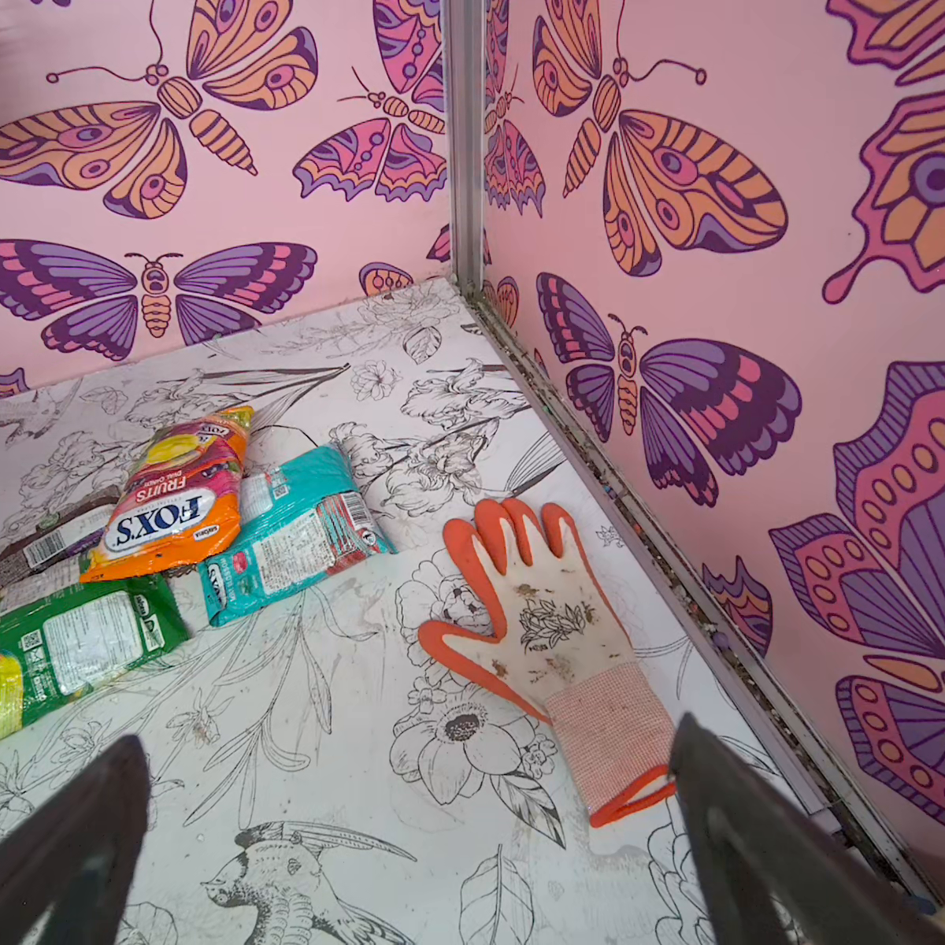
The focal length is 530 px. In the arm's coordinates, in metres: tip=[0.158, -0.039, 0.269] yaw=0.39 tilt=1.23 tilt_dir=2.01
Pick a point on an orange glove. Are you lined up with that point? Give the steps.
Orange glove: pixel (534, 613)
Spot straight below the gripper: (471, 921)
Error right in the image: about 0.058 m
Error up in the image: about 0.157 m
Image right, in the arm's axes = (cos(yaw), sin(yaw)) = (cos(0.39), sin(0.39)) = (0.925, 0.380)
Image up, in the arm's axes = (-sin(yaw), cos(yaw)) = (-0.380, 0.925)
Move = error right * image right + error up * image up = 0.058 * (0.925, 0.380) + 0.157 * (-0.380, 0.925) = (-0.006, 0.167) m
Target = tip + move = (0.158, -0.039) + (-0.006, 0.167) = (0.152, 0.128) m
Length of the move = sqrt((-0.006)^2 + 0.167^2) = 0.167 m
Lined up (within 0.02 m)? 0.167 >= 0.02, so no
